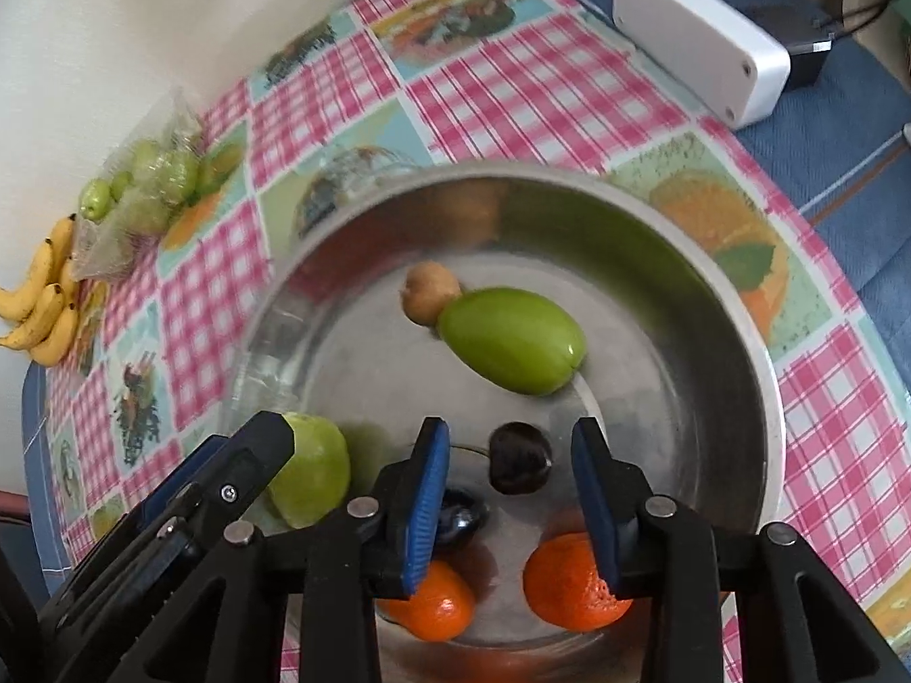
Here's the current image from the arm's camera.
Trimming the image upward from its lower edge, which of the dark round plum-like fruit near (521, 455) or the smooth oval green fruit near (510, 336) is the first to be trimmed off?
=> The dark round plum-like fruit
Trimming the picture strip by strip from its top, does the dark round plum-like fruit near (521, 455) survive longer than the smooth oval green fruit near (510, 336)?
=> Yes
